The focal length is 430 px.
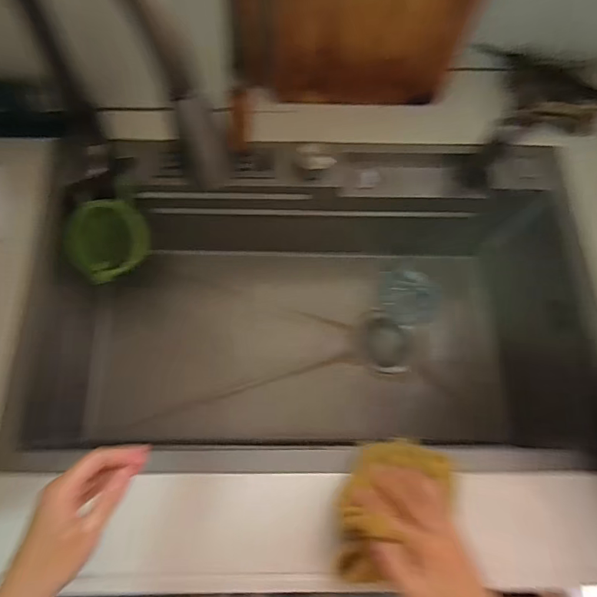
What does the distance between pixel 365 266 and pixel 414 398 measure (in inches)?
9.05

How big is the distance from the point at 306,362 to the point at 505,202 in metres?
0.393

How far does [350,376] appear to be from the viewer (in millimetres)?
739

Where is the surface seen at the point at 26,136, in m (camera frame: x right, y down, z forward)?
(-0.457, -0.271, 0.671)

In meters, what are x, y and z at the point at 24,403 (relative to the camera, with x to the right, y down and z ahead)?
(-0.324, 0.123, 0.476)

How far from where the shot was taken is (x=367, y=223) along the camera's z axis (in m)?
0.709

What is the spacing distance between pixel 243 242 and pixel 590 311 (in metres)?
0.488

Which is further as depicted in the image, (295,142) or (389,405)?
(389,405)

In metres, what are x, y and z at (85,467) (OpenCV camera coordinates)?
(-0.173, 0.136, 0.332)

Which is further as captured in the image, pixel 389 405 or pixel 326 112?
pixel 389 405

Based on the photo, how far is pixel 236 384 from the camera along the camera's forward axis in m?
0.728

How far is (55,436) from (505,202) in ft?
2.453

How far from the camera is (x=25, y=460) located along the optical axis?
47.7 centimetres

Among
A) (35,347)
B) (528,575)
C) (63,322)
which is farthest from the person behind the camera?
(63,322)

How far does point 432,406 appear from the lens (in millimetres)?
703

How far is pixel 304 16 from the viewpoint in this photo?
547 millimetres

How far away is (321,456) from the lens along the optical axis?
0.498 meters

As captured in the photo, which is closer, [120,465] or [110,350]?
[120,465]

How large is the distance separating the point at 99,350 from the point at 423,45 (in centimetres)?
64.3

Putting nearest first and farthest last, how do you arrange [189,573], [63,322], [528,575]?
[189,573], [528,575], [63,322]

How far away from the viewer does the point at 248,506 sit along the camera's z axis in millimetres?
468

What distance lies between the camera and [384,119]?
0.640 m

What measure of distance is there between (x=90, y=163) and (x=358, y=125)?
0.382 m
